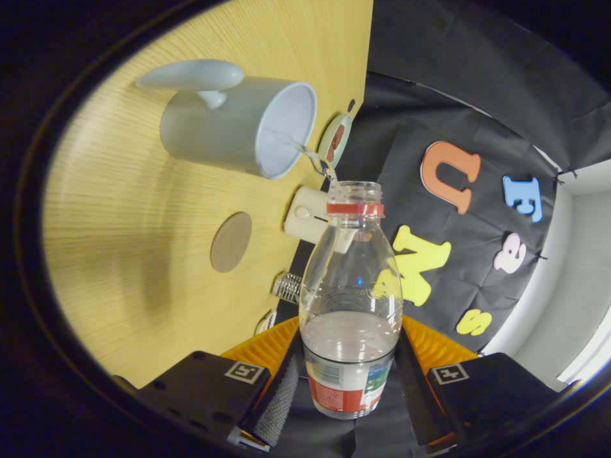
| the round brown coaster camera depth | 330 millimetres |
